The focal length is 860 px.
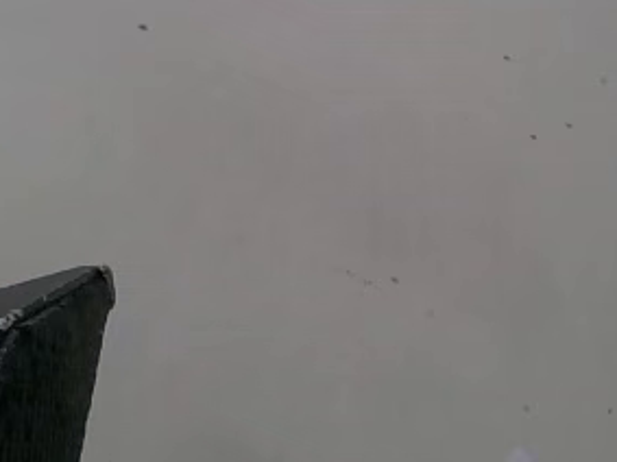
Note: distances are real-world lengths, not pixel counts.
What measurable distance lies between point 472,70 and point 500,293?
5.7 cm

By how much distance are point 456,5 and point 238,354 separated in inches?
4.37

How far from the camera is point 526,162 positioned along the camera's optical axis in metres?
0.188

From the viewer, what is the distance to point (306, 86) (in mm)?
172

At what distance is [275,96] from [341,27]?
0.027 m

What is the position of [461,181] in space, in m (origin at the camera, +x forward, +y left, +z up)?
(0.178, -0.032, 0.010)

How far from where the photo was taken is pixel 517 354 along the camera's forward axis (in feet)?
0.531

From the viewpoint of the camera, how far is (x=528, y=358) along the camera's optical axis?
0.531ft

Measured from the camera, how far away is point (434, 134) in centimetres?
18.1

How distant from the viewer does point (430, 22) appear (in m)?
0.199

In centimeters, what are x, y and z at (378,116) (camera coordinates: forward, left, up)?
(17.7, -1.4, 2.4)

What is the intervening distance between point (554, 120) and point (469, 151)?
0.029 m

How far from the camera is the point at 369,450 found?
14.0 centimetres

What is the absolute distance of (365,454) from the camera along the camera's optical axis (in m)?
0.139

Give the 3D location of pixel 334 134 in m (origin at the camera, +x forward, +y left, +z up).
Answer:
(0.170, -0.005, 0.019)

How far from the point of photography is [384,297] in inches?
6.18
